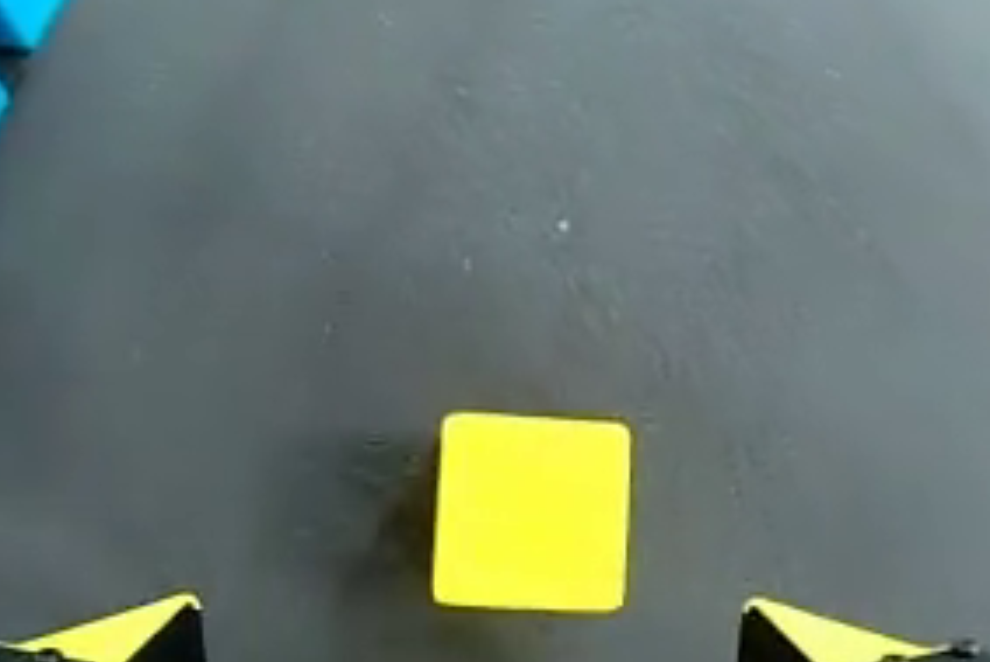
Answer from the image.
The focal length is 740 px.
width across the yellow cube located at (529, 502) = 3 centimeters
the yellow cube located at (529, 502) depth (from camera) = 11 centimeters
